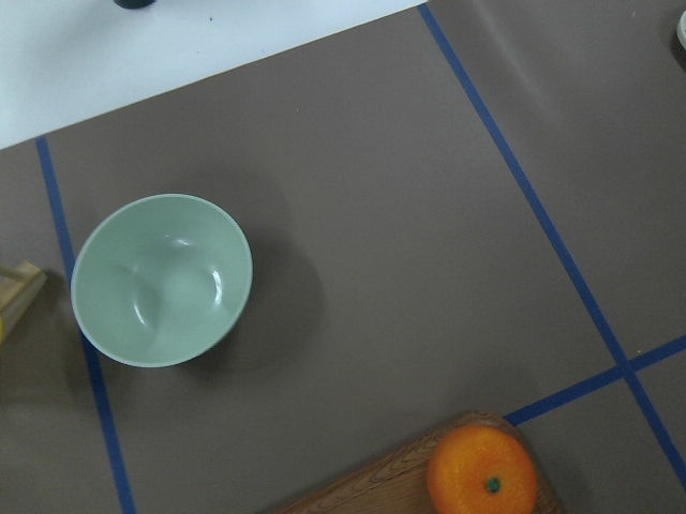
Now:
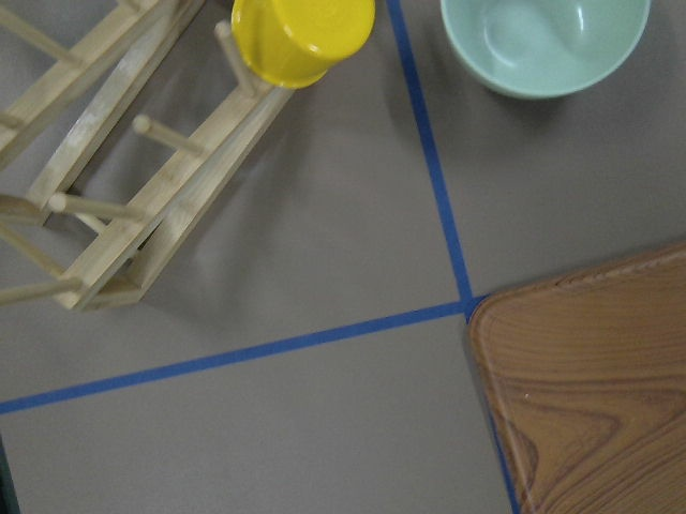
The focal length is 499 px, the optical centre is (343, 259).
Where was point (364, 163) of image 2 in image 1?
[43, 436]
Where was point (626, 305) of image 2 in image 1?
out of view
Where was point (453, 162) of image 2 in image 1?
[128, 423]
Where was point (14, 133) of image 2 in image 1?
out of view
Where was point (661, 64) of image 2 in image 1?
[310, 308]
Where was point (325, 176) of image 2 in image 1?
[3, 454]
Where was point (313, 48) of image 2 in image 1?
out of view
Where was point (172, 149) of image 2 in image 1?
out of view
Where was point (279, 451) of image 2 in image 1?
out of view
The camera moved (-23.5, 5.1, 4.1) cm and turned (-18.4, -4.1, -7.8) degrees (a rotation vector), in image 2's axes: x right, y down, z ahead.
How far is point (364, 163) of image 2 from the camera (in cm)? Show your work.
Match in image 1: (43, 436)
Lens distortion: small
Without the rotation = (43, 436) rotated by (18.4, 4.1, 7.8) degrees = (93, 230)
Disparity in x = 93 - 364 = -271 px
Pixels from centre = 93 - 343 = -250 px
Depth = (focal length * move right - pixels from centre * move ahead) / disparity = (499 * (-23.5) - (-250) * 4.1) / (-271) = (-11726.5 - (-1025)) / (-271) = -10701.5 / (-271) = 39.5 cm
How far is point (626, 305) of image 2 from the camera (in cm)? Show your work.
Match in image 1: out of view, so can't triangulate
Depth ≈ 36.8 cm
